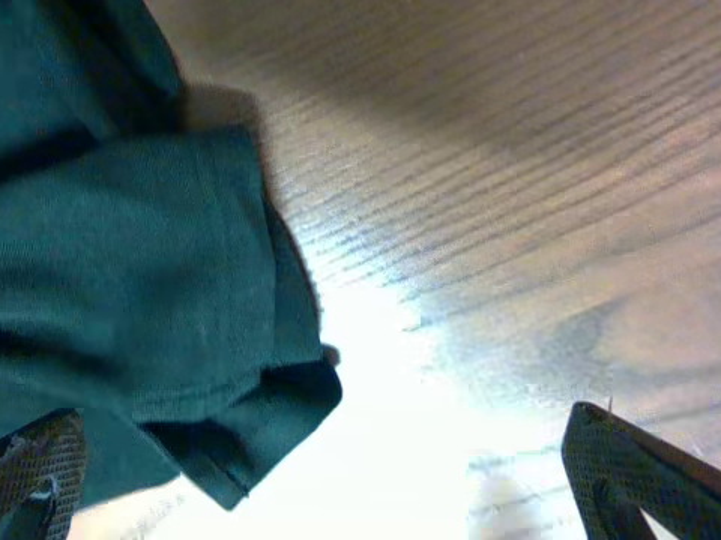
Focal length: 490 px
(1) Locate the clothes with one point.
Solution: 69,284
(2) distance camera the spot at 274,462
A rough figure will do.
Solution: 187 millimeters.
(3) How far is the spot at 355,120 away from the spot at 317,134? A rough figure will do.
Solution: 13 millimeters.
